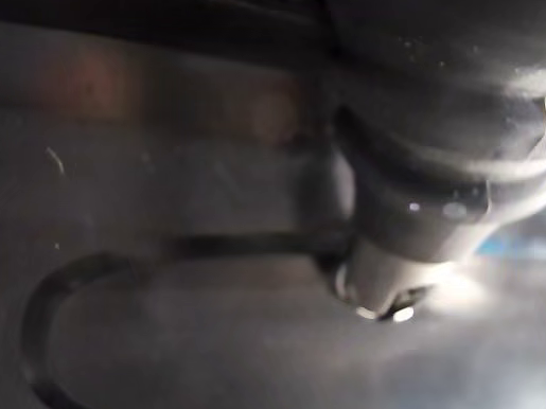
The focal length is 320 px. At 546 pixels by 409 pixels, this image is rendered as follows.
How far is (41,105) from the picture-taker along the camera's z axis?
0.281 ft

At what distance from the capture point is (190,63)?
0.089 metres

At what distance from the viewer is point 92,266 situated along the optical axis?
0.333 ft

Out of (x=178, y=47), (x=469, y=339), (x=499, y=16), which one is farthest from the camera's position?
(x=469, y=339)

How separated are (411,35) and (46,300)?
12.5 centimetres

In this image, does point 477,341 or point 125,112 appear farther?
point 477,341

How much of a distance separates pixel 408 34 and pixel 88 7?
0.238 ft

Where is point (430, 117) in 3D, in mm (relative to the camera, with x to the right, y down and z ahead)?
(33, -18, 65)

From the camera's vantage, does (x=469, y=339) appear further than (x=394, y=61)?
Yes

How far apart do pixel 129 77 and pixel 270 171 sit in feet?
0.156

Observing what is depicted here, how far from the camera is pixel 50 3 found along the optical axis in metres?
0.075

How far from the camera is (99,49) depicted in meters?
0.085

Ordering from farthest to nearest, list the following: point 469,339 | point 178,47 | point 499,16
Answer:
point 469,339
point 178,47
point 499,16

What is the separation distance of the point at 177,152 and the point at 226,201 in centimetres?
2.1

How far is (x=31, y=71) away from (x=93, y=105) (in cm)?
1.6

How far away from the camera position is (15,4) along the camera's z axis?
0.075m

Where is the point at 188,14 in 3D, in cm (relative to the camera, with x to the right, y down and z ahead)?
(-2.0, -4.5, 7.6)

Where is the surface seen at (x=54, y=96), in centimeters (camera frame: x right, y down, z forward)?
(-5.9, -2.9, 8.6)

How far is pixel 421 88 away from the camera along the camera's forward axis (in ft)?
0.215

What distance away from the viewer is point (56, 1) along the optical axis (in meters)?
0.074

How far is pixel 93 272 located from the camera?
0.335 ft

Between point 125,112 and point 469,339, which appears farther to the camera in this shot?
point 469,339
